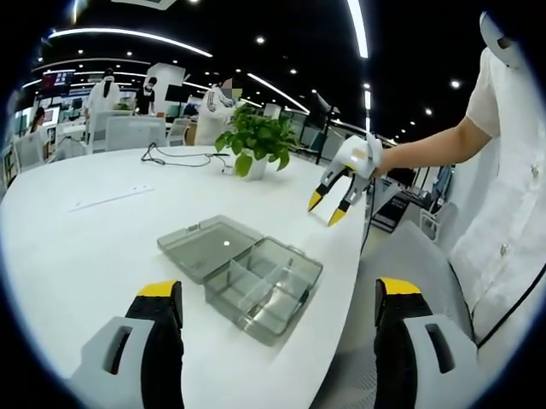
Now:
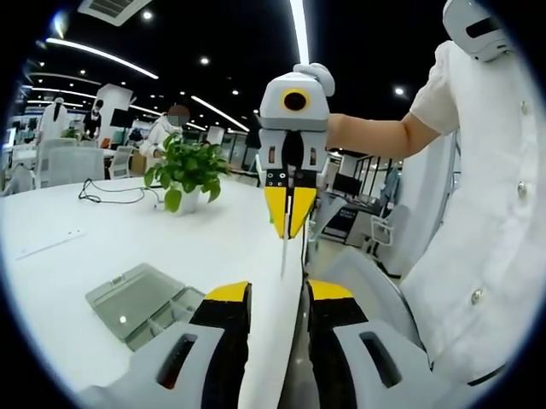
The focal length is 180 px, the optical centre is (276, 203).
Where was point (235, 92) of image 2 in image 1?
[292, 71]
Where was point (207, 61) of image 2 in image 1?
[263, 41]
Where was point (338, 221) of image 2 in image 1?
[389, 209]
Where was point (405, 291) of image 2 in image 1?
[453, 259]
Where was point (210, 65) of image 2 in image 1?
[265, 44]
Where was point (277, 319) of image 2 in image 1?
[340, 278]
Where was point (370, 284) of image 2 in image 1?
[425, 252]
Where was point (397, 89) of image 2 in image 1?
[454, 83]
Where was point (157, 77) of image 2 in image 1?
[211, 55]
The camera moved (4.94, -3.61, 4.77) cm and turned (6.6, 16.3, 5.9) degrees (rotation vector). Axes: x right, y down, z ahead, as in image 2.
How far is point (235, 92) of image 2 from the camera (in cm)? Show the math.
Same point in image 1: (292, 71)
Lens distortion: too large to triangulate
Depth: about 393.6 cm
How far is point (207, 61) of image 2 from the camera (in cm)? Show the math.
Same point in image 1: (263, 41)
Lens distortion: too large to triangulate
Depth: about 268.7 cm
